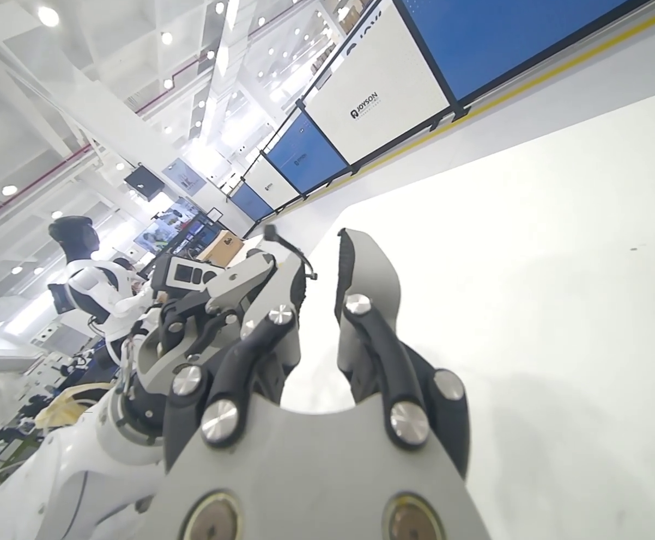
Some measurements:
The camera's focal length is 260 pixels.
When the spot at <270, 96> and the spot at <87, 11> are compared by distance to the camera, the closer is the spot at <87, 11>.
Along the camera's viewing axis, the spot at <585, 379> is 0.6 feet out.
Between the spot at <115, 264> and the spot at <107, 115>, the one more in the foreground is the spot at <115, 264>.
